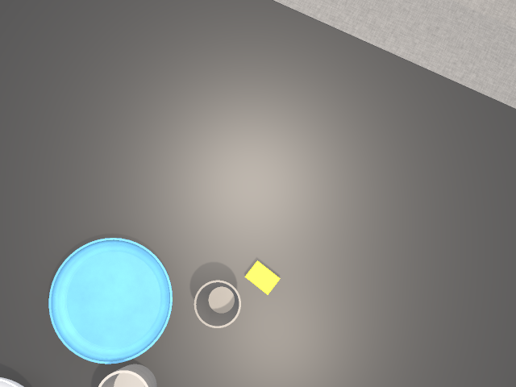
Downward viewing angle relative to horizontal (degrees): 82
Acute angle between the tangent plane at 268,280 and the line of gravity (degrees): 90
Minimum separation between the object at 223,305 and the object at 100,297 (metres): 0.050
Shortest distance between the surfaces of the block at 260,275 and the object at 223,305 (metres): 0.027
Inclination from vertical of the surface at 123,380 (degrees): 90
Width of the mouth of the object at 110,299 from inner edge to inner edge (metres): 0.190
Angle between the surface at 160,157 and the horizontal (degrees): 0
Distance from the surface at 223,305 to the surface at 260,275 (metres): 0.077
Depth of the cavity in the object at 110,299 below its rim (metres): 0.016
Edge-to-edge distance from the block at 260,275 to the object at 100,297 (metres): 0.118
